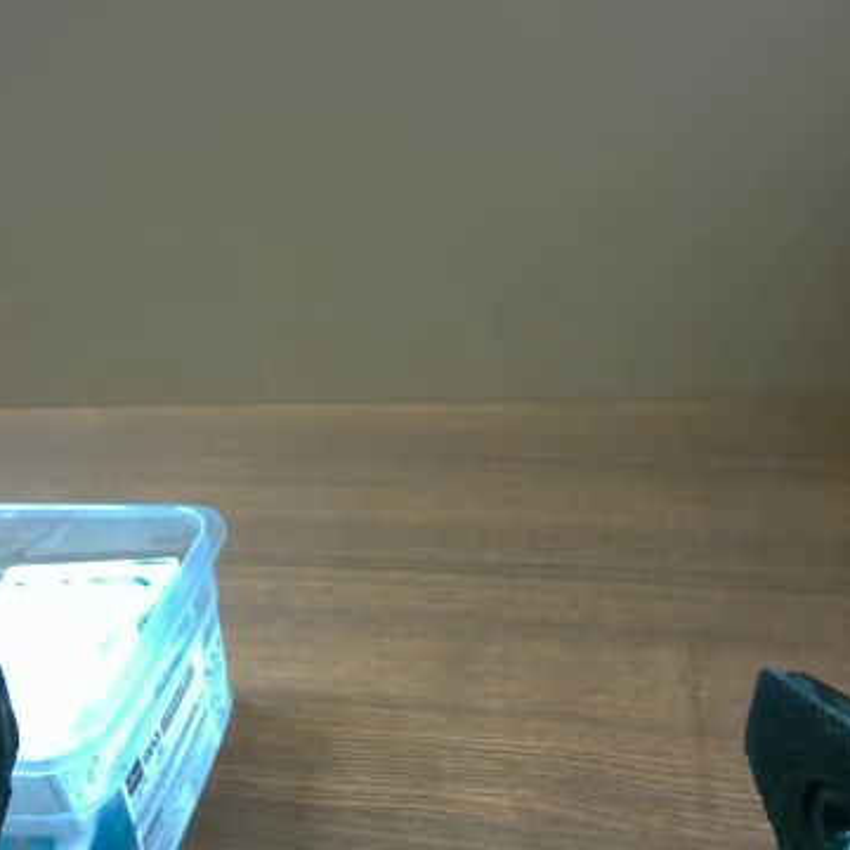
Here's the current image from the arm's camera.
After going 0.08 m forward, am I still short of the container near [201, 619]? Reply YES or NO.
YES
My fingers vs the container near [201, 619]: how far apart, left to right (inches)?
3.1 in to the left
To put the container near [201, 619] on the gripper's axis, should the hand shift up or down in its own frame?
down
